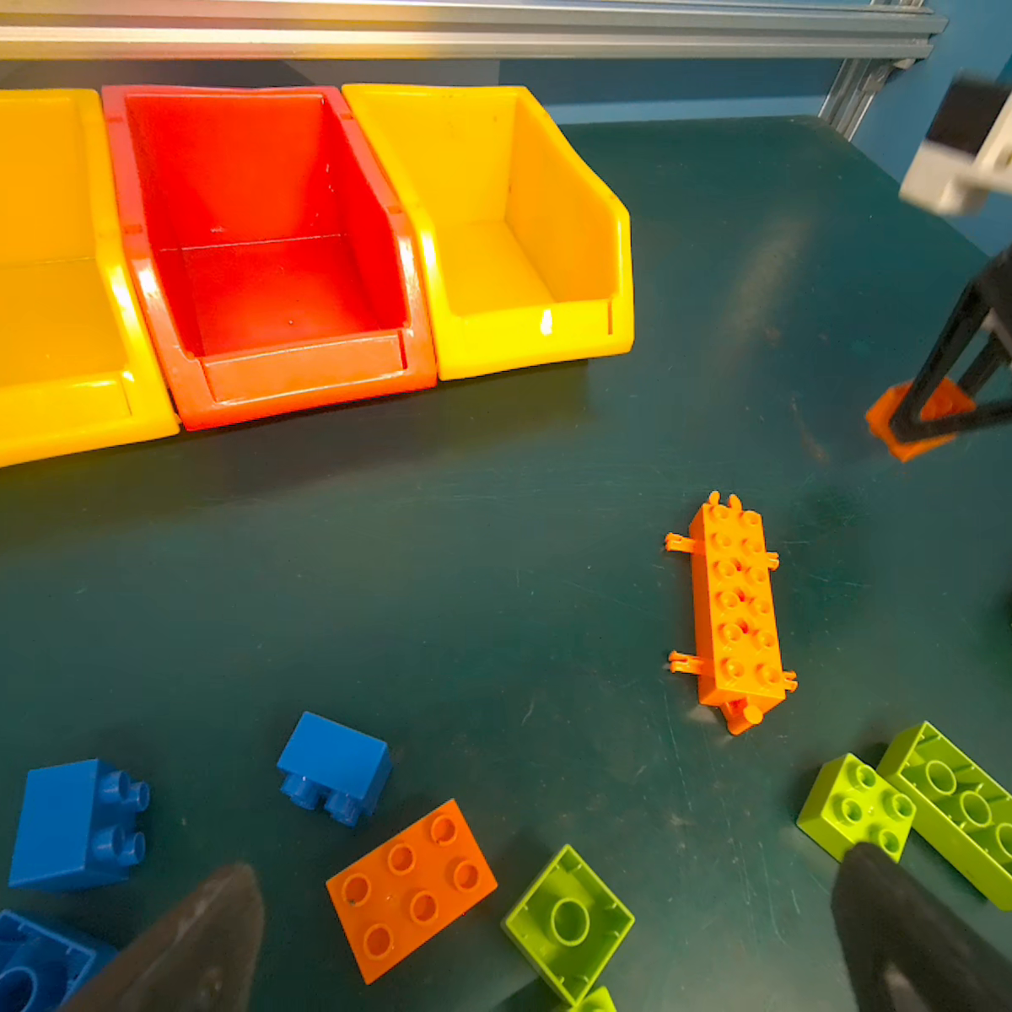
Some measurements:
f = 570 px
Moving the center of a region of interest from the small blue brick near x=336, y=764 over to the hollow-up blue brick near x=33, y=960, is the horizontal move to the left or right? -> Left
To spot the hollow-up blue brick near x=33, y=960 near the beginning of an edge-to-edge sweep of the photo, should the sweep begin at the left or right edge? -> Left
